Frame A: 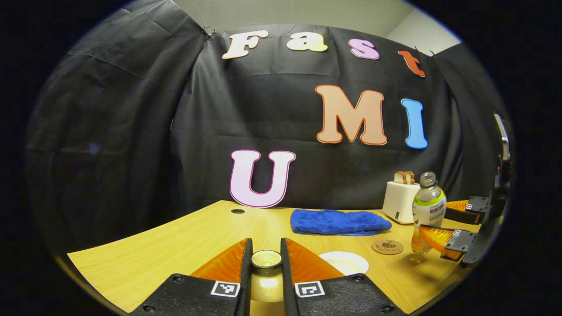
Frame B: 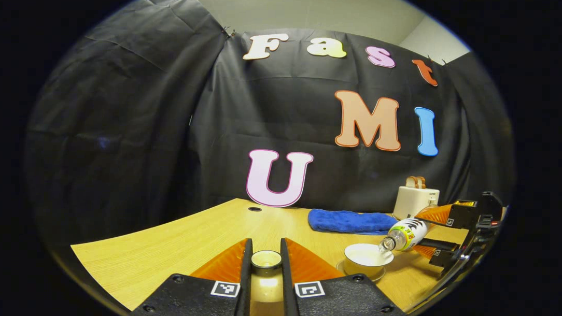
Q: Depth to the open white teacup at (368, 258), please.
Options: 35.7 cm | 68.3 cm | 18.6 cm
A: 18.6 cm
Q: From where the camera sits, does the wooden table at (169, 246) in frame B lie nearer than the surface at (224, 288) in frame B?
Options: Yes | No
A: No
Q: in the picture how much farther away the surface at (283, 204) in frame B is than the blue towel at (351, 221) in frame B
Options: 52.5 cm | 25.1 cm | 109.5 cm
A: 25.1 cm
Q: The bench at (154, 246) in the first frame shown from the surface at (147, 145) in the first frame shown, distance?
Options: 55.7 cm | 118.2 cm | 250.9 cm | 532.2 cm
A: 55.7 cm
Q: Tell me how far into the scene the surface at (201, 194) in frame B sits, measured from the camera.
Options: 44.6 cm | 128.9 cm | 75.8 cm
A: 75.8 cm
